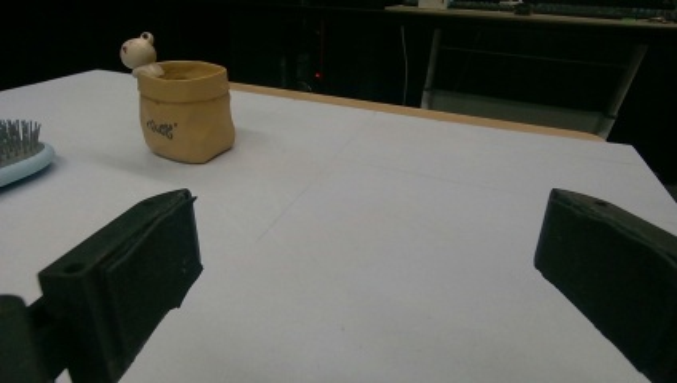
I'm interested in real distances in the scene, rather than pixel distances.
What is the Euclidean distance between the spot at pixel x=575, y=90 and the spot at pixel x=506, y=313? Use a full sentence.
The Euclidean distance from the spot at pixel x=575, y=90 to the spot at pixel x=506, y=313 measures 1.73 m.
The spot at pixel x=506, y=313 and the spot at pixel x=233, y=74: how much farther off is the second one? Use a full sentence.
The depth offset of the spot at pixel x=233, y=74 relative to the spot at pixel x=506, y=313 is 1.24 m.
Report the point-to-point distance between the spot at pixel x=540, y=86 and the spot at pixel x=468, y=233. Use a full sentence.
A straight line from the spot at pixel x=540, y=86 to the spot at pixel x=468, y=233 would be 1.65 m long.
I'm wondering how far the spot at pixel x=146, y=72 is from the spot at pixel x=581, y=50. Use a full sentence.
The straight-line distance between the spot at pixel x=581, y=50 and the spot at pixel x=146, y=72 is 1.74 m.
